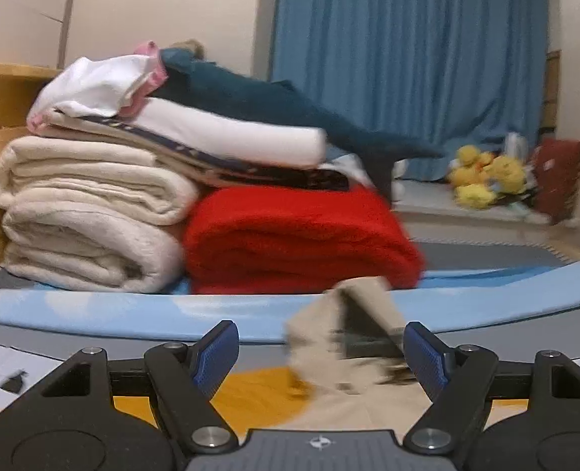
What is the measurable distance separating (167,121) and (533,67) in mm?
2105

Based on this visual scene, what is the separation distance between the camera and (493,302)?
0.810 meters

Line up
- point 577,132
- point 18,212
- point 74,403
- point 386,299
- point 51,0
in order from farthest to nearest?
point 577,132 → point 51,0 → point 18,212 → point 386,299 → point 74,403

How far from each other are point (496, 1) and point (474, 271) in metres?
1.784

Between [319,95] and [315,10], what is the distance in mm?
493

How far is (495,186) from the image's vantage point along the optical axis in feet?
4.571

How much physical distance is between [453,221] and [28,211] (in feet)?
4.698

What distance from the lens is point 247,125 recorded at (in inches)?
34.96

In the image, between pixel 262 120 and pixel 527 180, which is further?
pixel 527 180

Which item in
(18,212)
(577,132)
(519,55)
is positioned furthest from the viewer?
(519,55)

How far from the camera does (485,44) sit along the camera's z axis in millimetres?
1781

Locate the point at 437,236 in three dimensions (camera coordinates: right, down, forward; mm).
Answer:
(576, 4, 1382)

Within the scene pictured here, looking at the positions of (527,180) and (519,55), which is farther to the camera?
(519,55)

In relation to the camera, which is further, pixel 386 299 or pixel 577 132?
pixel 577 132

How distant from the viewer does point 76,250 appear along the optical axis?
80.6 centimetres

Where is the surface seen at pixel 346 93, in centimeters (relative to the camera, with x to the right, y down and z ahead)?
(29.1, -75.9, 187.7)

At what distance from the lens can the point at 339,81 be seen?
1862 mm

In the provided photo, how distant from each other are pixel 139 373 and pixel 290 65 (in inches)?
77.71

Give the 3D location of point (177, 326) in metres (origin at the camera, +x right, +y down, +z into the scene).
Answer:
(-0.221, 0.175, 0.688)

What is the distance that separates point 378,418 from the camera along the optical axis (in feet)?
1.515

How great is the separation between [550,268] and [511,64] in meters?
1.509

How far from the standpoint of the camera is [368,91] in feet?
6.167

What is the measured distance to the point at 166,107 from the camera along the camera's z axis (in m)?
0.893
